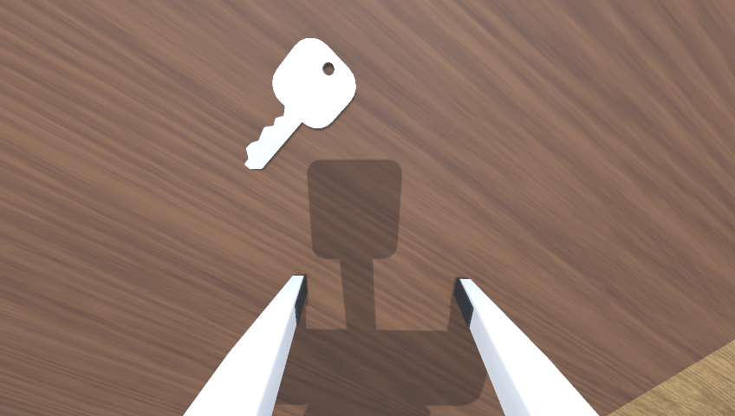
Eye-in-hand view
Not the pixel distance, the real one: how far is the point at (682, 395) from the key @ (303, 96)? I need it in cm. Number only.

234.2

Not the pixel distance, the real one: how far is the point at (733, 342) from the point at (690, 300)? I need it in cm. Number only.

197.7

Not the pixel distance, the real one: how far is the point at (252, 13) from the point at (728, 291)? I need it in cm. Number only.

24.4

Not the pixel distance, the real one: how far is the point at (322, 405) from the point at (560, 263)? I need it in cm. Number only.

15.6

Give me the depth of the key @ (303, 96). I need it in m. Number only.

0.099

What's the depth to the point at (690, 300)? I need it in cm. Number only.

14.5

